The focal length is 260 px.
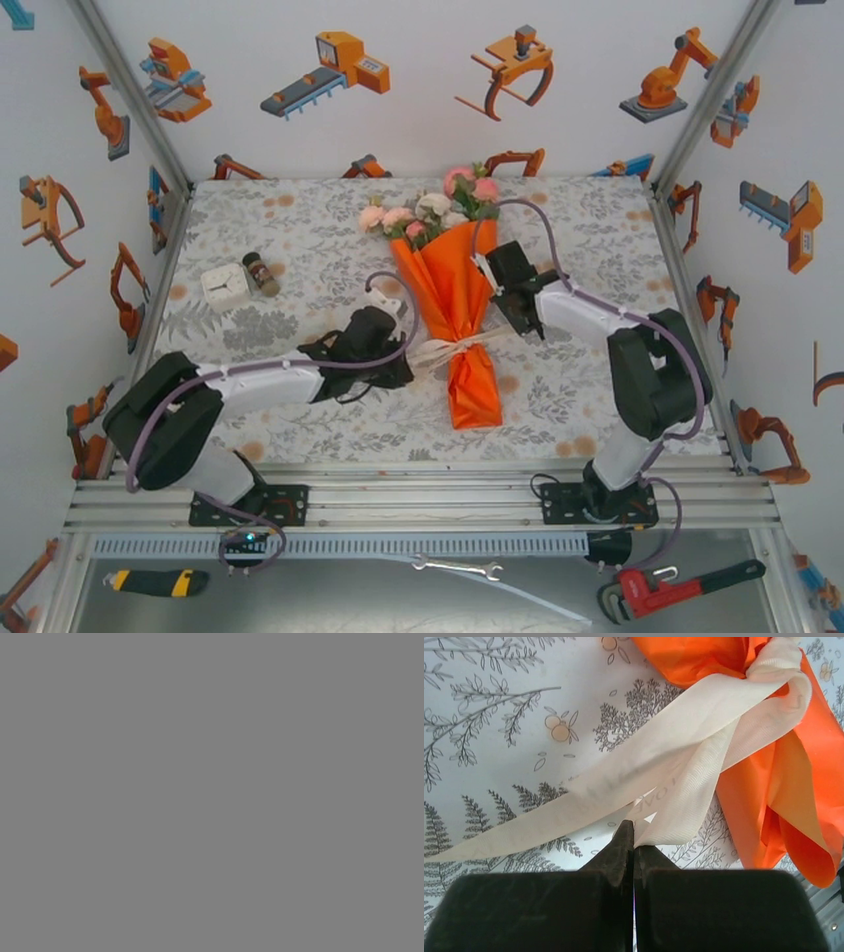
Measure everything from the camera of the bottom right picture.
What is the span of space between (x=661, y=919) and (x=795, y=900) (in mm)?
16

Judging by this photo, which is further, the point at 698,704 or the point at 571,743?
the point at 571,743

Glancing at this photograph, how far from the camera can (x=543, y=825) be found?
155 millimetres

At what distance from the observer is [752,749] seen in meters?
0.133

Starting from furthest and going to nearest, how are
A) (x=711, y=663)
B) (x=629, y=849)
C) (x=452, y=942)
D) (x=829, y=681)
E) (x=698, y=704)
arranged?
(x=829, y=681)
(x=711, y=663)
(x=698, y=704)
(x=629, y=849)
(x=452, y=942)

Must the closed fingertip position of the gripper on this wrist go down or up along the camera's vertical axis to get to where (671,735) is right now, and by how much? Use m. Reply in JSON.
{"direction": "up", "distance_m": 0.049}

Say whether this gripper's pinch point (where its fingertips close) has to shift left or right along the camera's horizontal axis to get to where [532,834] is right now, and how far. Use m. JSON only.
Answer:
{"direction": "left", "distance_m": 0.061}

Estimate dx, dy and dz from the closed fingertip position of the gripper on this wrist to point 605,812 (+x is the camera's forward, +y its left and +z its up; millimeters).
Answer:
(18, 18, 7)

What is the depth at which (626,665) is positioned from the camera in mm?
159

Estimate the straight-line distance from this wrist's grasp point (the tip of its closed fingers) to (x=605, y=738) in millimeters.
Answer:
58

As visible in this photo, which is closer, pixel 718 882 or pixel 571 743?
pixel 718 882

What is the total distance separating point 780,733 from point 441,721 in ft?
0.557

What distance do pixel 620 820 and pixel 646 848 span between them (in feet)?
0.251

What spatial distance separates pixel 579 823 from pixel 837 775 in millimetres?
169

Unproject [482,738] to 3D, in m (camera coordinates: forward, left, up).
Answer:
(0.136, 0.079, 0.030)

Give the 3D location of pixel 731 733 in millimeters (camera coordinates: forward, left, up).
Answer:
(125, -49, 30)

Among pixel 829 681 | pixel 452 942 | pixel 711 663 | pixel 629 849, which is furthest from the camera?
pixel 829 681

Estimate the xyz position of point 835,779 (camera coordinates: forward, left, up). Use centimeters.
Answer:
(16.5, -13.3, 1.0)

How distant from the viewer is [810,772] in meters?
0.140

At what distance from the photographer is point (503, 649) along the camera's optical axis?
0.132 meters

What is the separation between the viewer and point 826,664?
23.1cm

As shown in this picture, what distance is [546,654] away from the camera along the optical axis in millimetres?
140

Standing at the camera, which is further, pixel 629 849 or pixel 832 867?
pixel 832 867

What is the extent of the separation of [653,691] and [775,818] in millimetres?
120

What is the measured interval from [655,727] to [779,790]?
0.288 ft

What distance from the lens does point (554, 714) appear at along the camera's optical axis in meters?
0.148

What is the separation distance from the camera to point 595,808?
0.537ft
